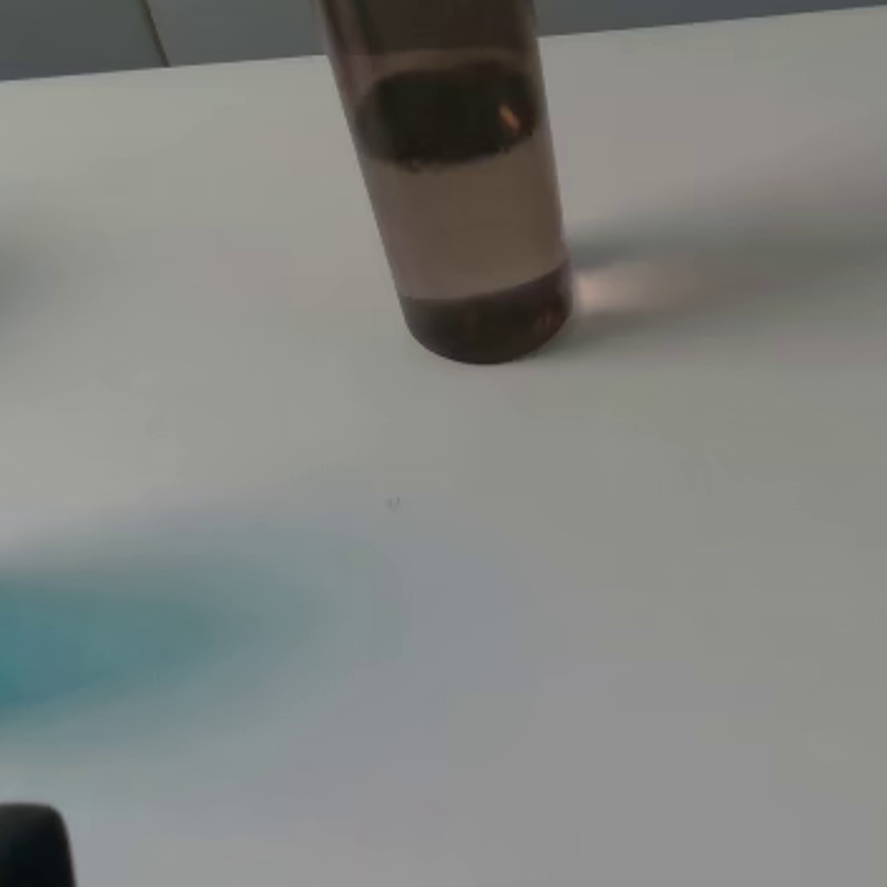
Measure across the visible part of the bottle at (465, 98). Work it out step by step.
True span ≈ 5.8 cm
Edges: (347, 115), (541, 88)
Span in the image = √((541 − 347)² + (115 − 88)²) = 196 px
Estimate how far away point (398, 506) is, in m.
0.494
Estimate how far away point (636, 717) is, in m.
0.435
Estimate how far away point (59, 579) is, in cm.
48.2
